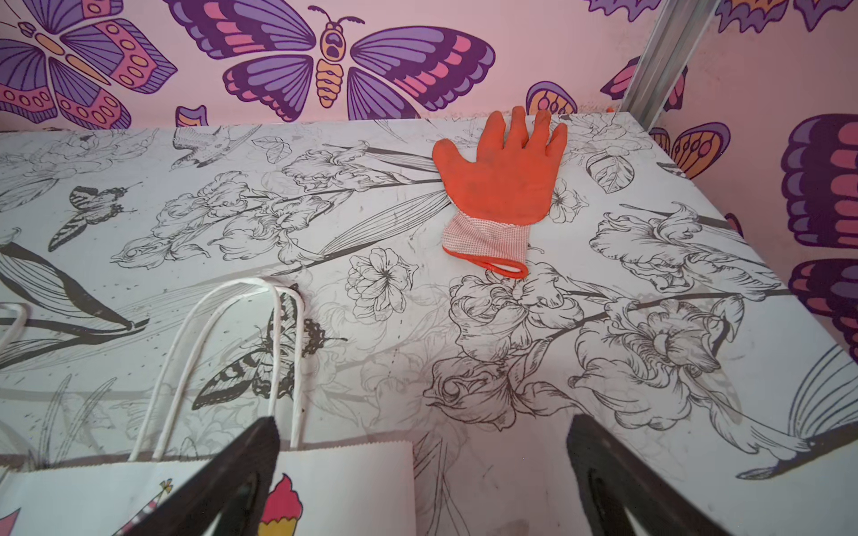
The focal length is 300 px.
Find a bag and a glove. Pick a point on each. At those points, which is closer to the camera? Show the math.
Bag: pixel (344, 490), depth: about 14.8 cm
Glove: pixel (498, 188), depth: about 27.3 cm
Comparison: 14.8 < 27.3
Closer to the camera: bag
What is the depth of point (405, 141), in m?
0.35
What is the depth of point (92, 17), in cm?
34.2
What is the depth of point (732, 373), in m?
0.18
